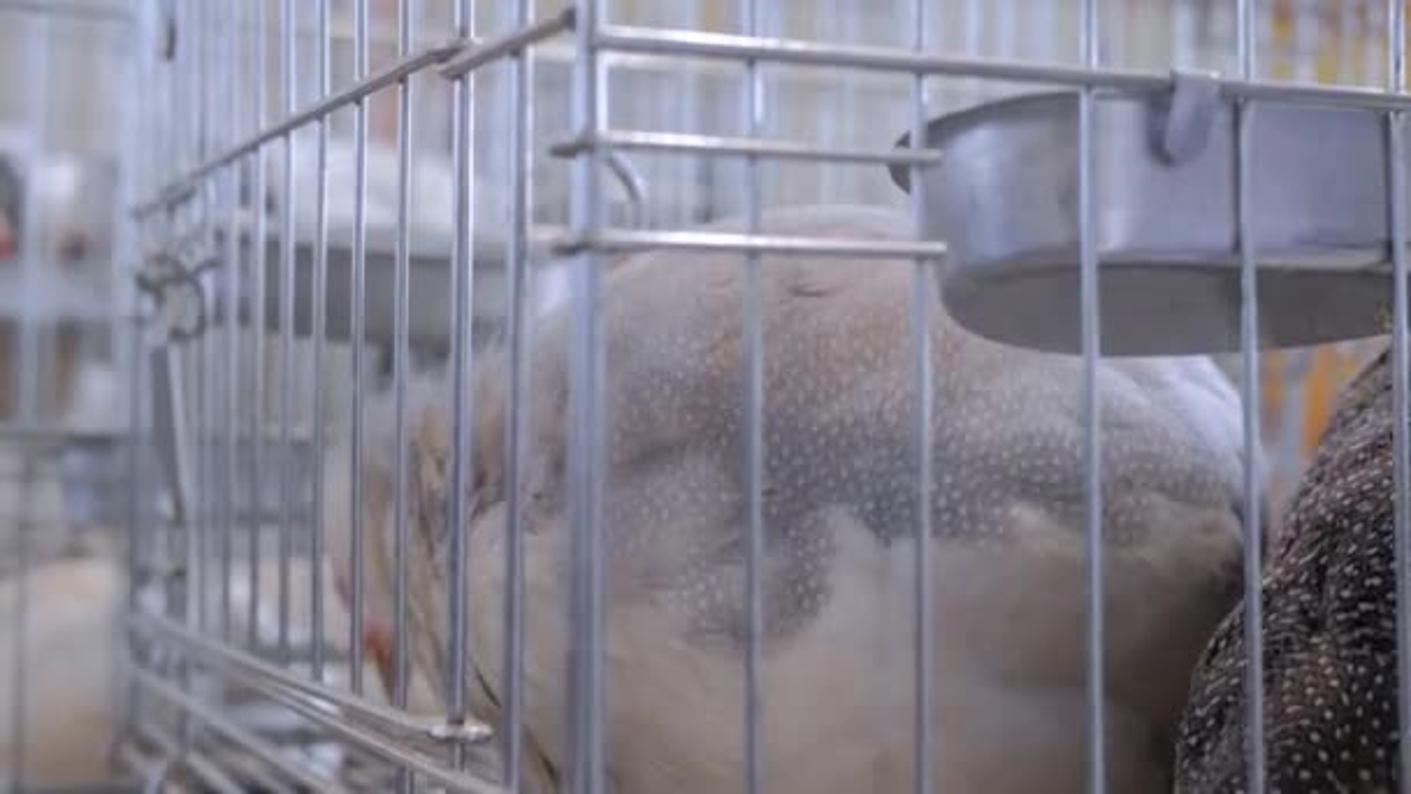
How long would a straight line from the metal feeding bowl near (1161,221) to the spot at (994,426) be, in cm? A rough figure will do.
around 11 centimeters

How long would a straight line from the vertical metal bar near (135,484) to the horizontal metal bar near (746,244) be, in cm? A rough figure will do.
around 64 centimeters

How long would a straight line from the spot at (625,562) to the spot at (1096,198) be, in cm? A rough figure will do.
around 17 centimeters

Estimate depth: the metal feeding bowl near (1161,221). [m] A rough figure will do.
around 0.69 meters

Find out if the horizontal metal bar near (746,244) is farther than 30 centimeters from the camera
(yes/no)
yes

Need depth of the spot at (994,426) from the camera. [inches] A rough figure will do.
around 31 inches

